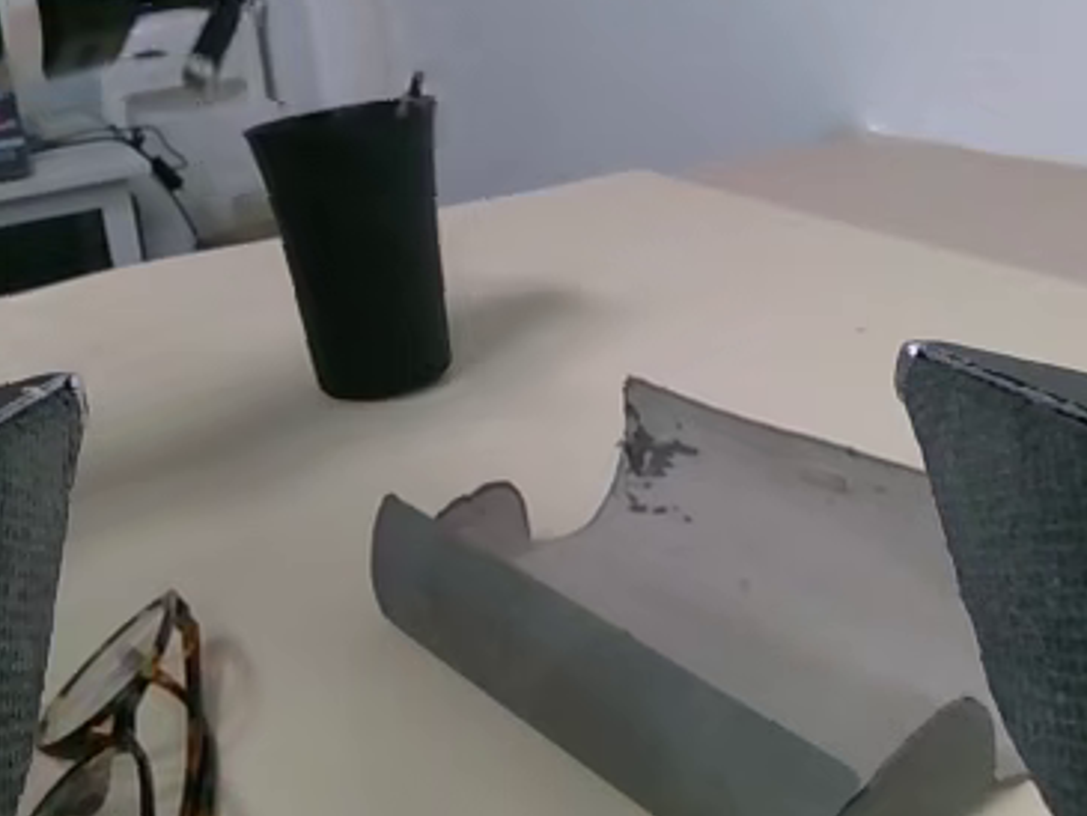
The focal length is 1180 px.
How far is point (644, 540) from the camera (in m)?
0.347
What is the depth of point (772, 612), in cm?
30.6
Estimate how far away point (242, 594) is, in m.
0.356
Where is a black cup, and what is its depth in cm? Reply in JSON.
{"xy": [379, 206], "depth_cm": 46.6}
